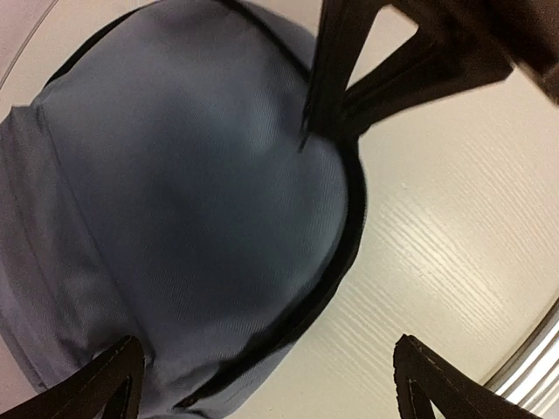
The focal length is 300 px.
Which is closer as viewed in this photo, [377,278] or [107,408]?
[107,408]

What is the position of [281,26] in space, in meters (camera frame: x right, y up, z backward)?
(0.008, 0.146, -0.216)

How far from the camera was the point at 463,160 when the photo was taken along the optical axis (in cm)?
20.0

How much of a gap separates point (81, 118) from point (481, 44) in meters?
0.281

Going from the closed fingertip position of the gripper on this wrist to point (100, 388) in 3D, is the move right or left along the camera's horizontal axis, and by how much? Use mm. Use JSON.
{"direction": "left", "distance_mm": 48}

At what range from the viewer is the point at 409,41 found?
0.105 m

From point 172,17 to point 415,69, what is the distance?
22.6cm

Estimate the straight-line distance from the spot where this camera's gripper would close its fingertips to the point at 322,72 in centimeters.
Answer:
10.3

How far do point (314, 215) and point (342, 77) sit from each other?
122 millimetres

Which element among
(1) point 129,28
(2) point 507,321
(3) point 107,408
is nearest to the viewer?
(3) point 107,408

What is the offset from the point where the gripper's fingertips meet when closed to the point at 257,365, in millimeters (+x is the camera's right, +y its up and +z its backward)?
(-12, -74, -115)

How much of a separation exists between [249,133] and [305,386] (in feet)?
0.701

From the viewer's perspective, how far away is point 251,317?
0.675ft

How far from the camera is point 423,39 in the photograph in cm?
10.0

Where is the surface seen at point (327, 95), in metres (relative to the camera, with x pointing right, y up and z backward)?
(0.022, 0.042, -0.109)

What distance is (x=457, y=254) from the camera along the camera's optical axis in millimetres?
201

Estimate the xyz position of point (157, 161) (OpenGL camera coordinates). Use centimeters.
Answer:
(-8.7, 3.3, -21.4)

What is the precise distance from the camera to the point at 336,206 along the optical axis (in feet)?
0.694

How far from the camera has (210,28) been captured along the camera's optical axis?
0.219m

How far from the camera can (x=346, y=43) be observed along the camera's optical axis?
90 millimetres

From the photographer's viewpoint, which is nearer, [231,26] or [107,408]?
[107,408]

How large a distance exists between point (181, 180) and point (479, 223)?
0.235 metres

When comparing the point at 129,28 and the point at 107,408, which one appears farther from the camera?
the point at 129,28

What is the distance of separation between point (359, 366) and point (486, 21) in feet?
0.799

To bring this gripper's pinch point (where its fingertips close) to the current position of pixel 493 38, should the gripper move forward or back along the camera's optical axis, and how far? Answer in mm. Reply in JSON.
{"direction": "back", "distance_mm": 28}

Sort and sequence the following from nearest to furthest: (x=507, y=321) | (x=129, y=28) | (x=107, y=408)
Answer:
(x=107, y=408)
(x=507, y=321)
(x=129, y=28)

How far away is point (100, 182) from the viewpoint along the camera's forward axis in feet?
0.700
